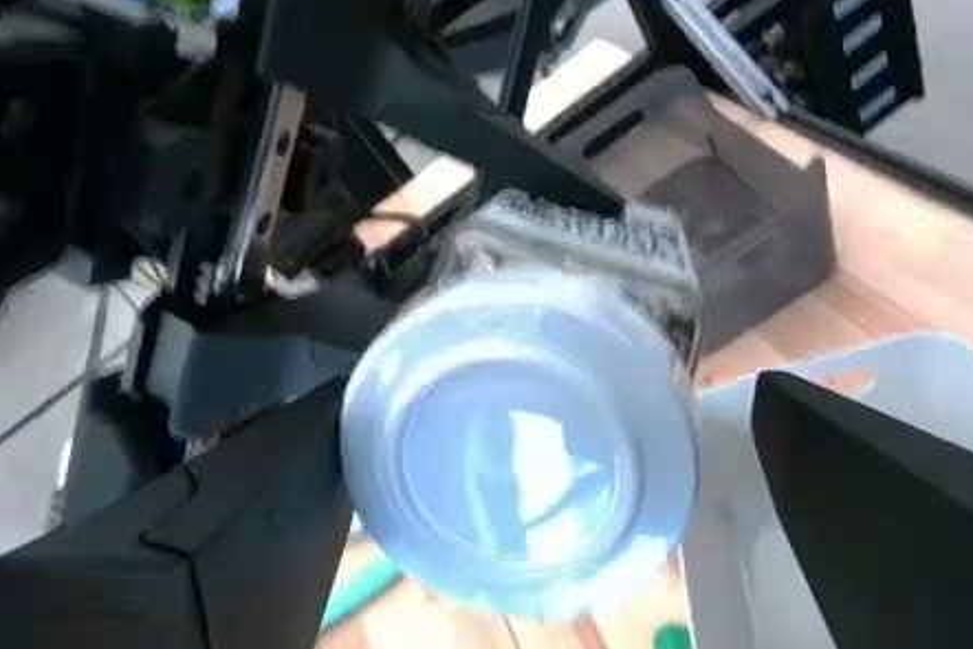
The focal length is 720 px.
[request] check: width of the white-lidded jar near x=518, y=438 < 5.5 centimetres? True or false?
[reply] True.
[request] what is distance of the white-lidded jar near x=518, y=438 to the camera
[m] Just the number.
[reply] 0.084
